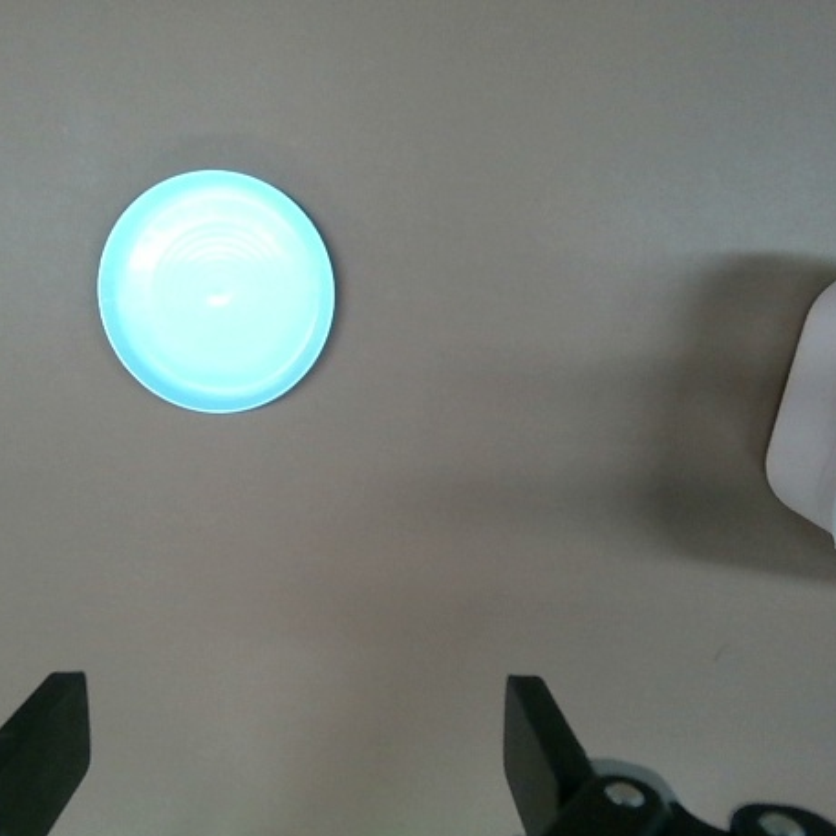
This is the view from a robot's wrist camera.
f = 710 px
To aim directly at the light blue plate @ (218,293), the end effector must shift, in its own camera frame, up.
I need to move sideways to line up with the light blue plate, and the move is 87 millimetres to the left.
